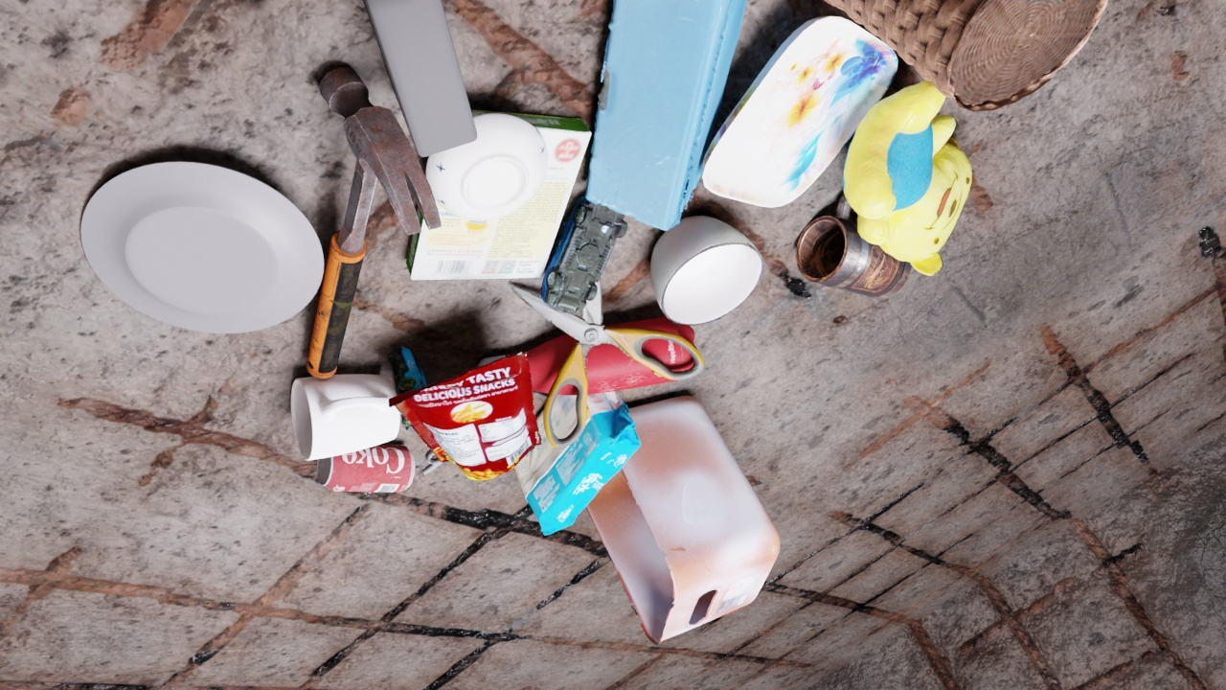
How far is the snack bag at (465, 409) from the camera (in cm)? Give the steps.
Endpoints: (389, 405), (526, 357)
Physical size ~ 15.1 cm
Size in the image = sqrt((526 - 389)**2 + (405 - 357)**2) = 145 px
Focal length ~ 880 px
Depth = focal length * physical size / size in the image = 880 * 15.1 / 145 = 91.6 cm
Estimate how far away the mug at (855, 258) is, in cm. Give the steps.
Endpoints: (813, 219), (887, 295)
Physical size ~ 11.9 cm
Size in the image = sqrt((887 - 813)**2 + (295 - 219)**2) = 106 px
Depth = focal length * physical size / size in the image = 880 * 11.9 / 106 = 98.8 cm
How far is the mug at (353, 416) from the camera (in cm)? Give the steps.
Endpoints: (291, 416), (401, 416)
Physical size ~ 10.8 cm
Size in the image = 401 - 291 = 110 px
Depth = focal length * physical size / size in the image = 880 * 10.8 / 110 = 86.4 cm
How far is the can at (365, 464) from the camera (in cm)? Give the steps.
Endpoints: (317, 467), (415, 467)
Physical size ~ 10.9 cm
Size in the image = 415 - 317 = 98 px
Depth = focal length * physical size / size in the image = 880 * 10.9 / 98 = 97.9 cm
